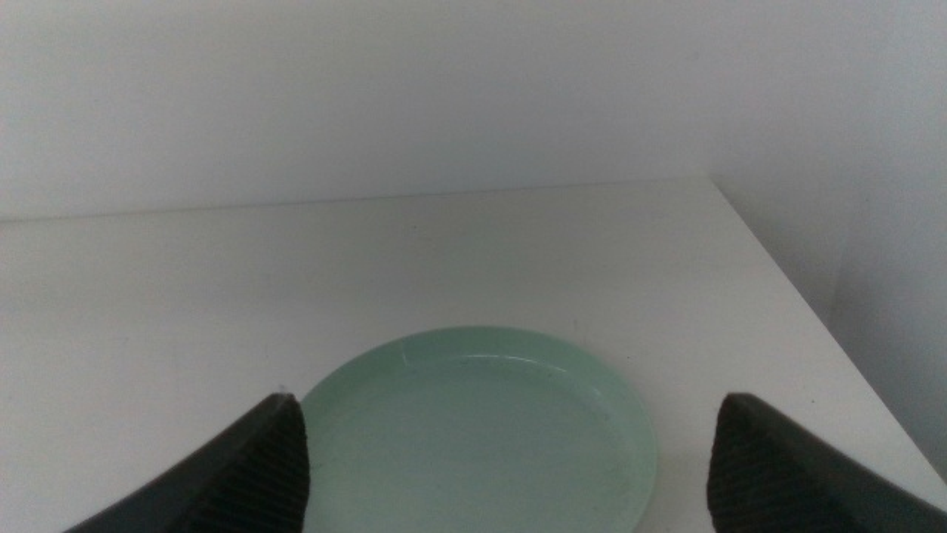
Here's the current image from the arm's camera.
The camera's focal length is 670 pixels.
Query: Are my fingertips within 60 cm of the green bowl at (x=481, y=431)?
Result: yes
